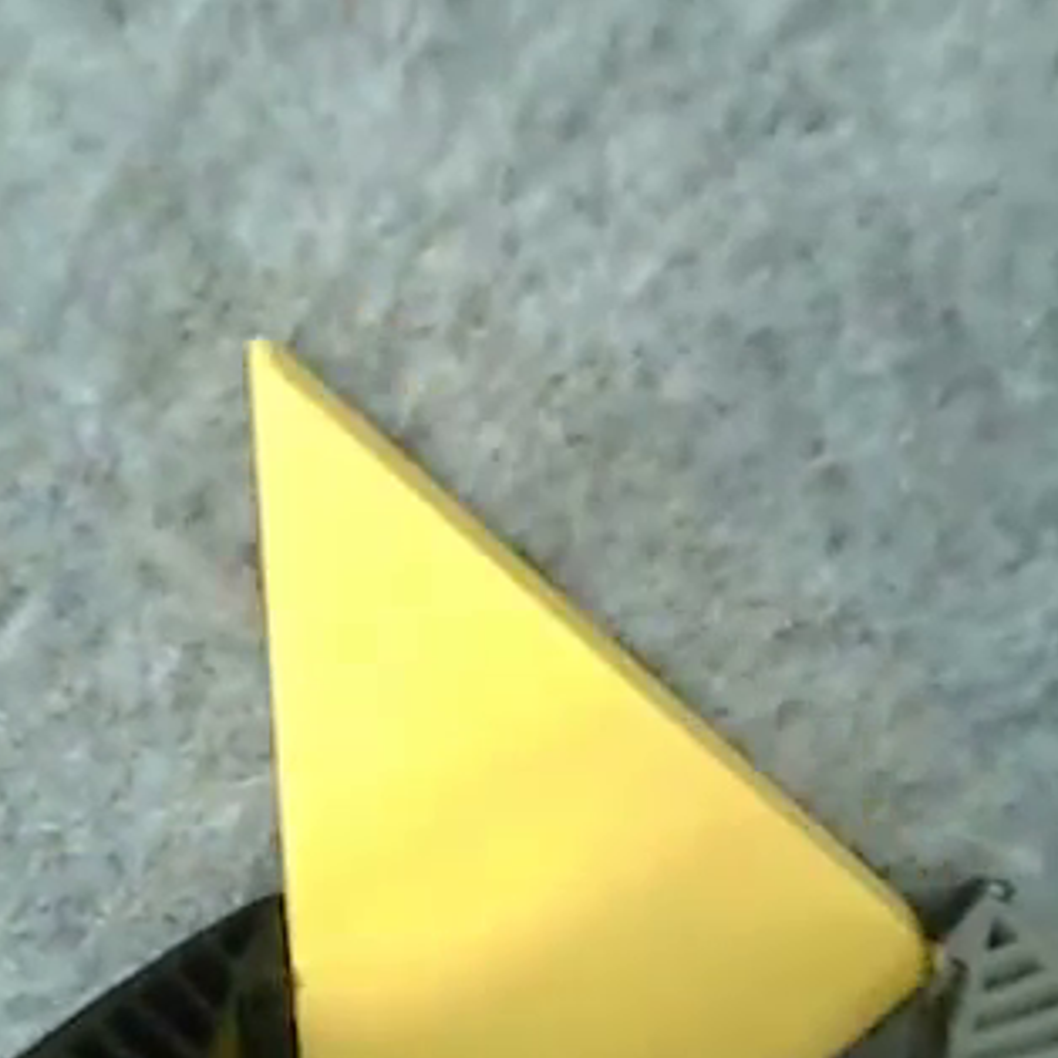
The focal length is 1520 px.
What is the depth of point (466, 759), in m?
0.105
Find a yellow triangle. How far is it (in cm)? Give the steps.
Pixel: (574, 945)
Opposite edges: (288, 893), (846, 855)
Span in pixels = sqrt((846 - 288)^2 + (893 - 855)^2) = 559 px
Real span ≈ 4.1 cm
Distance = focal length * real span / span in pixels = 1520 * 4.1 / 559 = 11.1 cm
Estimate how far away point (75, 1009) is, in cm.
11.8
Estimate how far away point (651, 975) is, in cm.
11.4
